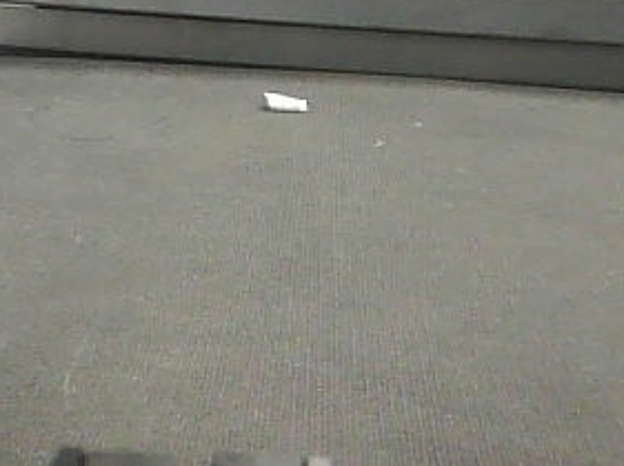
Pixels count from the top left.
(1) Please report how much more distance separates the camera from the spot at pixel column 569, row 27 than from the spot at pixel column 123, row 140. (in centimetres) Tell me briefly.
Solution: Something like 24.2 centimeters.
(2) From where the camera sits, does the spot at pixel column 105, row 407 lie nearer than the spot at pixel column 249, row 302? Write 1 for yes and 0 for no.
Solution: 1
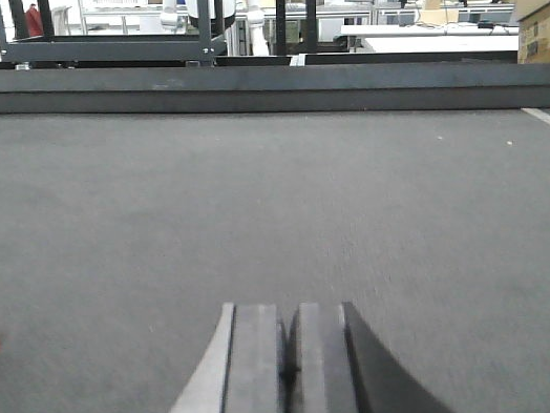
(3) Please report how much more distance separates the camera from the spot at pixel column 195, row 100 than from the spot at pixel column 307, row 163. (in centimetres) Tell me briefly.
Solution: Something like 25.7 centimeters.
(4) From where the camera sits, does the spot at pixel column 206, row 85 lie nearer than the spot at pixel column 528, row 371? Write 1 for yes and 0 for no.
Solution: 0
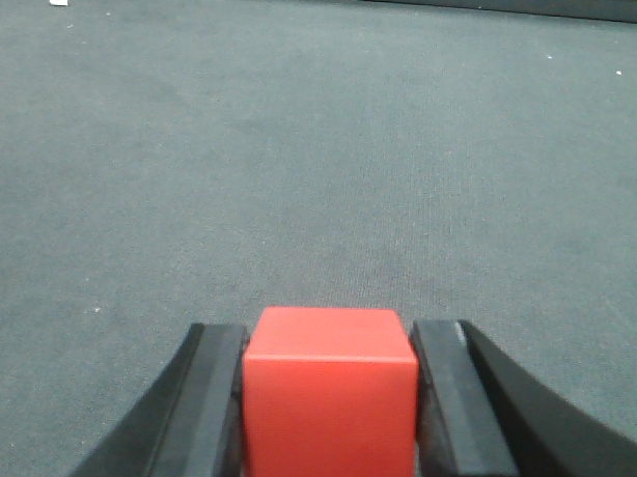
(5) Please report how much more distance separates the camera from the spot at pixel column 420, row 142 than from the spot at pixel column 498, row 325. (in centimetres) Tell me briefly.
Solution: Something like 18.3 centimeters.
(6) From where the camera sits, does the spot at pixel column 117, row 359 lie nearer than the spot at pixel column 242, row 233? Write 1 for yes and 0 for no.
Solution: 1
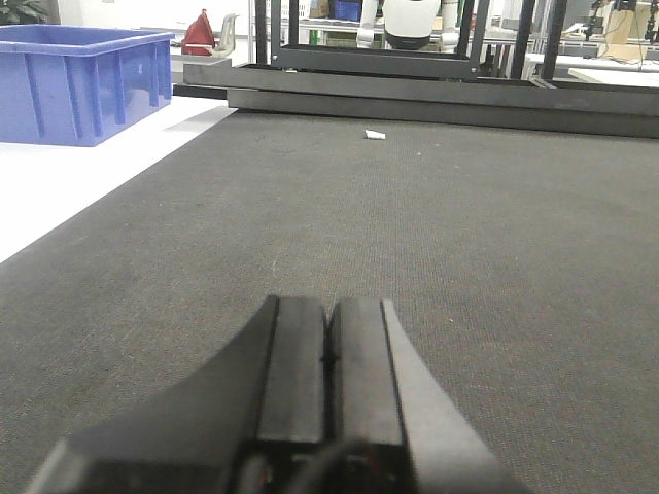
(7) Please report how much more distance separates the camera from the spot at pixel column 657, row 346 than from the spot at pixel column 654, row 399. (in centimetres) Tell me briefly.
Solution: Something like 5.1 centimeters.
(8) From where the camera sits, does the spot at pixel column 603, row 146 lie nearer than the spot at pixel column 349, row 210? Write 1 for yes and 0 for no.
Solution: 0
